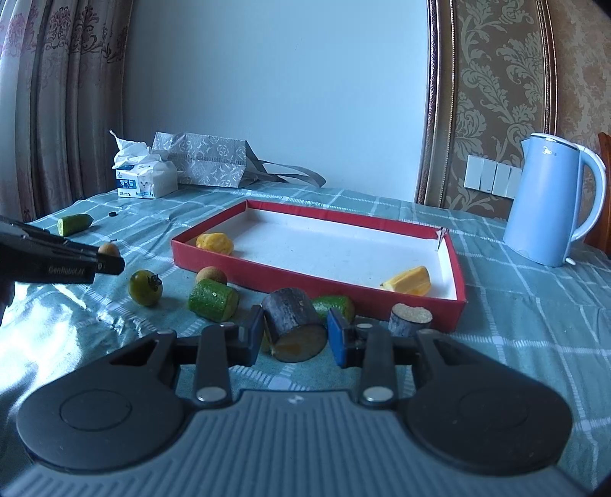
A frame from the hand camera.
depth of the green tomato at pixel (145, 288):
24 centimeters.
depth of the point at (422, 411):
5 centimeters.
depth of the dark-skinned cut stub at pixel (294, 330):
13 centimeters.
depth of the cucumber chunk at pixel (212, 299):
23 centimeters.
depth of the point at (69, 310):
22 centimeters.
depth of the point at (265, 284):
28 centimeters.
